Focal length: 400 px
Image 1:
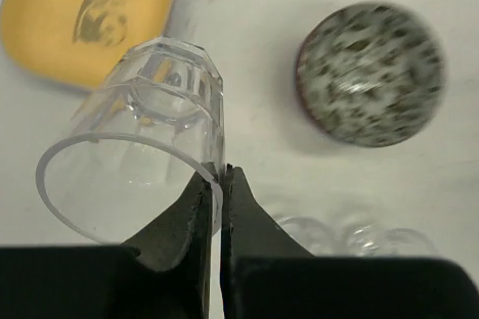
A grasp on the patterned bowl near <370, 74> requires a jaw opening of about twelve centimetres.
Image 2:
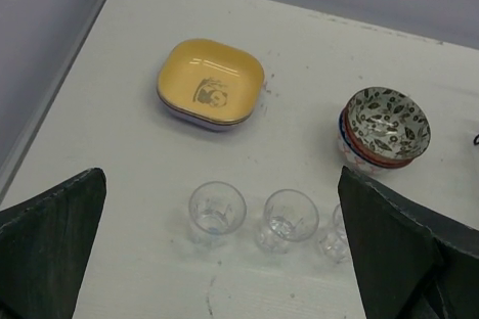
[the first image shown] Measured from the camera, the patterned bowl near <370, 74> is thirty-seven centimetres away.
